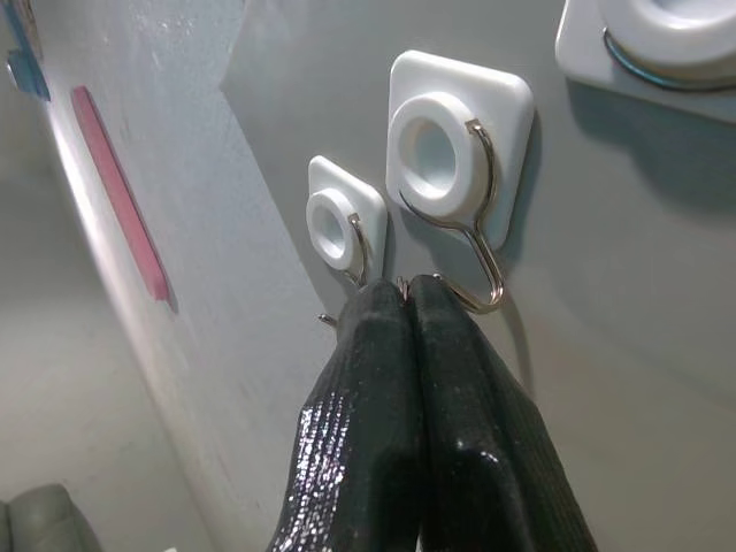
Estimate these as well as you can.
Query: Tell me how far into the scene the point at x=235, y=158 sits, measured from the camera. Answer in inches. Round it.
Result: 9 in
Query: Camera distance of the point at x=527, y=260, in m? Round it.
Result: 0.10 m
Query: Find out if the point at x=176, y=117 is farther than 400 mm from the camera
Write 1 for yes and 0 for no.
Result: 0
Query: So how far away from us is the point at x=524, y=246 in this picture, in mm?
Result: 101 mm
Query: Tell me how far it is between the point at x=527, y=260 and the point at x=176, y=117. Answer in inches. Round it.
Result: 10 in
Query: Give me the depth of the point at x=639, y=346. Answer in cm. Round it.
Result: 9 cm
